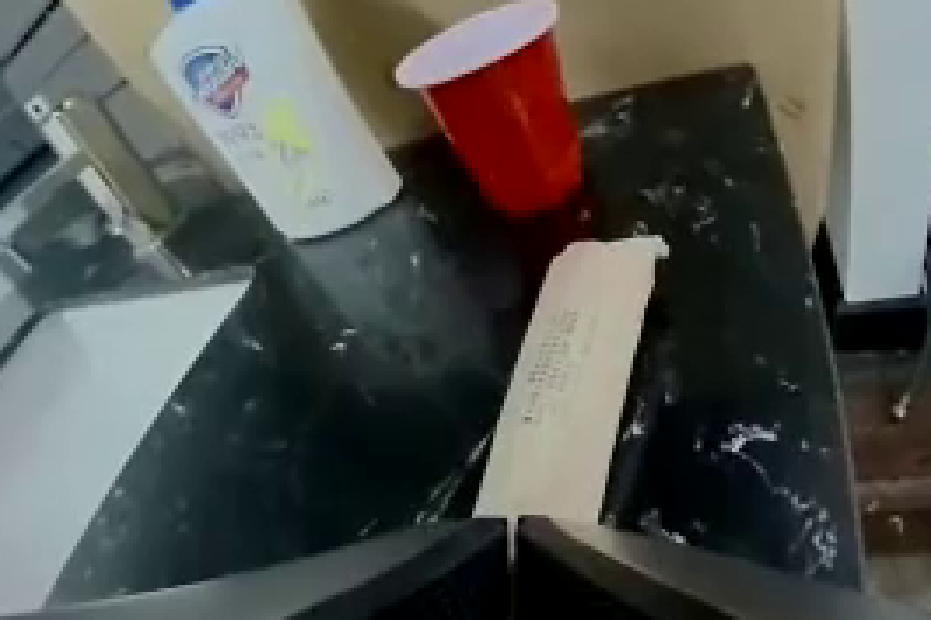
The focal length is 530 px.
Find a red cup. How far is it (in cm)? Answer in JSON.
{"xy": [502, 103], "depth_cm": 19.4}
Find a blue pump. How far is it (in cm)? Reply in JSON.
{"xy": [253, 89], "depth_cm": 24.2}
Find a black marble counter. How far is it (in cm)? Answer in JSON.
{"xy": [362, 373], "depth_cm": 20.1}
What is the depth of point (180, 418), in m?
0.219
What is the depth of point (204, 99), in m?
0.247
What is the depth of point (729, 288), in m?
0.167
